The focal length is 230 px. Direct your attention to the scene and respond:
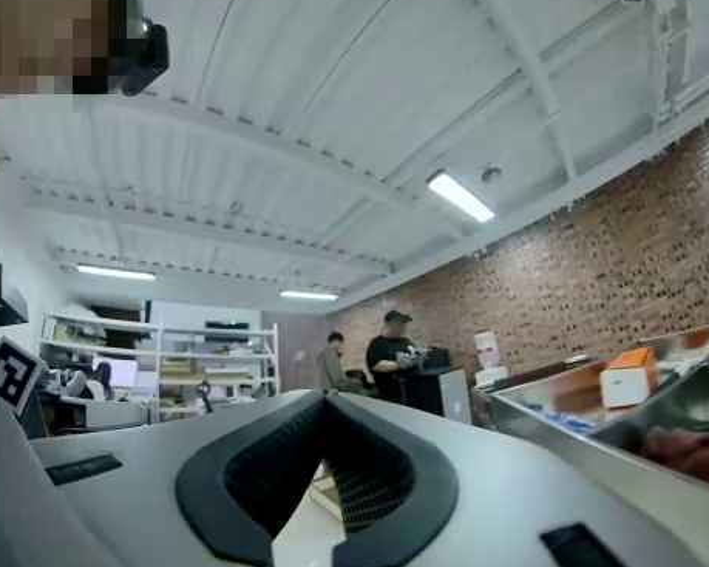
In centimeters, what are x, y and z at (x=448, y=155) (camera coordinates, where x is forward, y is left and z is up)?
(261.1, -119.7, 155.2)

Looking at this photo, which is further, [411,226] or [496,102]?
[411,226]

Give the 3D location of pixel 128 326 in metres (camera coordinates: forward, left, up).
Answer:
(3.137, 4.168, -0.866)

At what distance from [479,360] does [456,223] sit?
2.40 metres

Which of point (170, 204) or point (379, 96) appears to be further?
point (170, 204)

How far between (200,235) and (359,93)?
9.173 feet

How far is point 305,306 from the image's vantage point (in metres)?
6.82

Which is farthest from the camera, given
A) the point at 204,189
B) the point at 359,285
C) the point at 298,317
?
the point at 298,317

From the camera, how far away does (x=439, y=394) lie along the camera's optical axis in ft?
6.41

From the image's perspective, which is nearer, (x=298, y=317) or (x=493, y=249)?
(x=493, y=249)

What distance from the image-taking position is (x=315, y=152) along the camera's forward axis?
88.52 inches

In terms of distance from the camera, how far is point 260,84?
1.47m

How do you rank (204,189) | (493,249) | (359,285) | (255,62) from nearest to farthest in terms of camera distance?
1. (255,62)
2. (204,189)
3. (493,249)
4. (359,285)

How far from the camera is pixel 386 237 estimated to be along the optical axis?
14.351ft

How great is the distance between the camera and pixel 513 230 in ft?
11.57

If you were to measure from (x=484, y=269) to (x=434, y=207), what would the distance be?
1413 millimetres

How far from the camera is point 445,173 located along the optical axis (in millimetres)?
2195

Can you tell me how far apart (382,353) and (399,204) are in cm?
190.9

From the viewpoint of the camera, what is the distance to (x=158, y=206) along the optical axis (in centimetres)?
241.5

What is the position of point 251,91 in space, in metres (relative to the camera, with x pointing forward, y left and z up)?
(1.510, 0.825, 1.646)

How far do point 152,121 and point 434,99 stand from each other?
2.56 metres

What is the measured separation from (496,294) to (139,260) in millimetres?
6783

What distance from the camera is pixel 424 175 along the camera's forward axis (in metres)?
2.91
